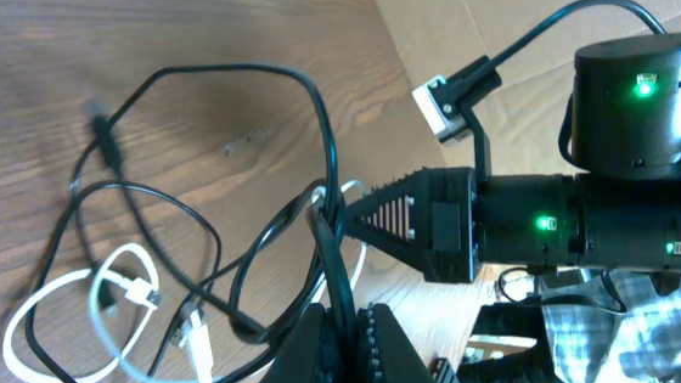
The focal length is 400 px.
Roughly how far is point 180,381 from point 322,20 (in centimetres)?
55.8

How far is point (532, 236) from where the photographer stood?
21.6 centimetres

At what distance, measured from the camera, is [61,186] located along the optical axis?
30.5 cm

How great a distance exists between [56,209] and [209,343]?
16.8 centimetres

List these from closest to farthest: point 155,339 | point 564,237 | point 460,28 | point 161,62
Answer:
point 564,237 → point 155,339 → point 161,62 → point 460,28

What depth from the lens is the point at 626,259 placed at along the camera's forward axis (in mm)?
202

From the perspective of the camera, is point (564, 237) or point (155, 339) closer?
point (564, 237)

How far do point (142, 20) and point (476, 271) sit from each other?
39.1cm

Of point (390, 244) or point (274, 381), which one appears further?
point (390, 244)

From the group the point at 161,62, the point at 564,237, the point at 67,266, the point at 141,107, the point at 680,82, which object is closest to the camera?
the point at 680,82

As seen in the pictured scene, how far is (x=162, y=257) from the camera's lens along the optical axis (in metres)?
0.350

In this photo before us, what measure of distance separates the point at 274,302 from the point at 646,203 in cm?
34.4

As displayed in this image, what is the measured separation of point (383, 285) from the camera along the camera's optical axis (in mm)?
586

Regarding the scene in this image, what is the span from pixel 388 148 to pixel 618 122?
0.533m

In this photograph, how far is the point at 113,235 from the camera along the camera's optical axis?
0.324 metres

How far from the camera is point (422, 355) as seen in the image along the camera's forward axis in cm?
61.5

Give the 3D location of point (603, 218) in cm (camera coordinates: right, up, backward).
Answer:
(13.7, -1.4, -20.1)

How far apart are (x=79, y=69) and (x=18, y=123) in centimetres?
6.9

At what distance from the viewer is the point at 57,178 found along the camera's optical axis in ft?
1.001

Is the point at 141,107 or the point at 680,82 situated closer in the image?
the point at 680,82

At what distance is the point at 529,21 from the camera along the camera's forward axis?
69.4cm

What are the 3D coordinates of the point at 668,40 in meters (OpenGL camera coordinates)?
(0.146, 0.067, -0.170)

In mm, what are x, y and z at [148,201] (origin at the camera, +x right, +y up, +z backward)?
(-170, -8, -354)
